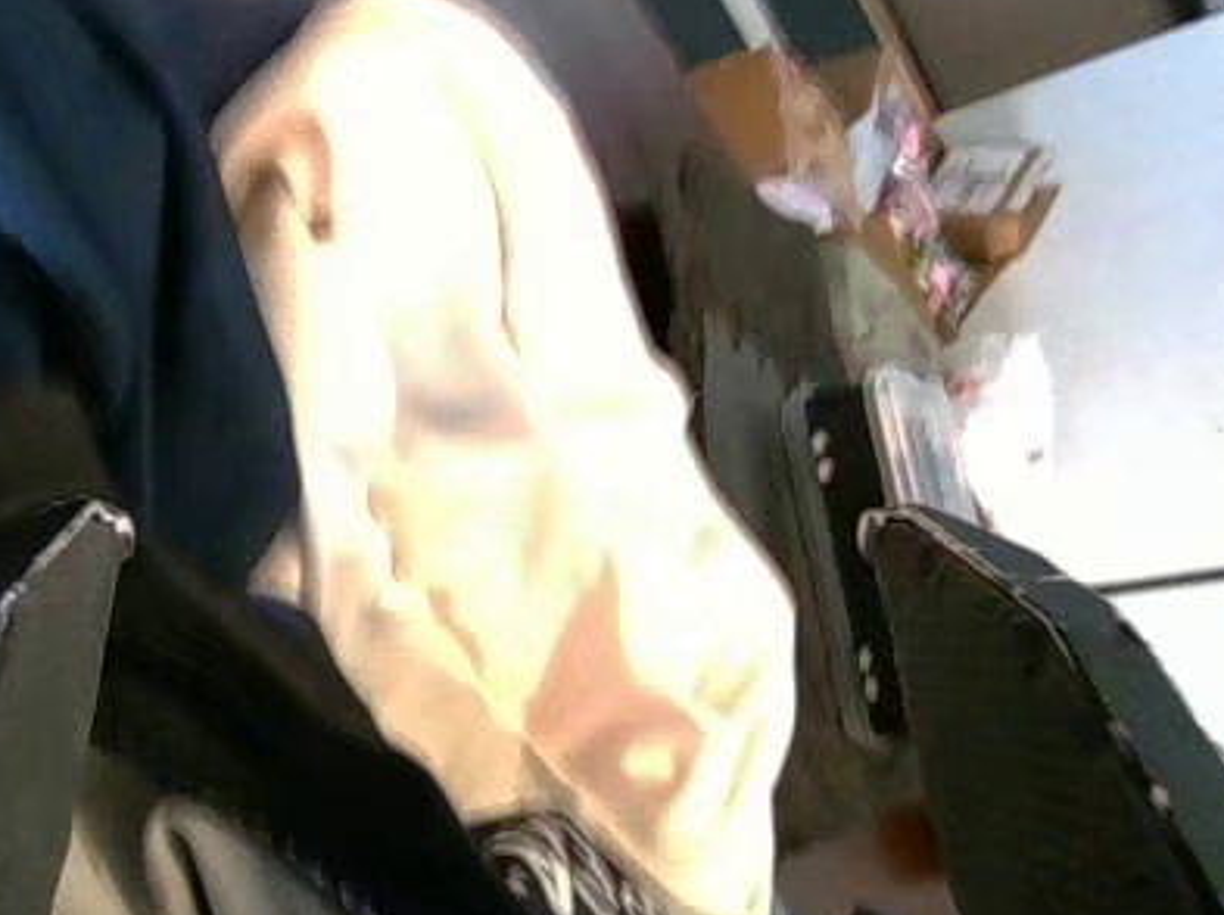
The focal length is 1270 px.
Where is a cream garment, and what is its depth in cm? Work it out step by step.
Pixel: (534, 586)
Edge pixels: (278, 57), (666, 899)
Span in the image = √((666 − 278)² + (899 − 57)²) = 927 px
True span ≈ 17.9 cm
Distance from the camera = focal length × true span ÷ span in the image = 1270 × 17.9 ÷ 927 = 24.5 cm
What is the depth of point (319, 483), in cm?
22.0
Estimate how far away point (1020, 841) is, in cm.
8.5
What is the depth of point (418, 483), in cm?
24.0
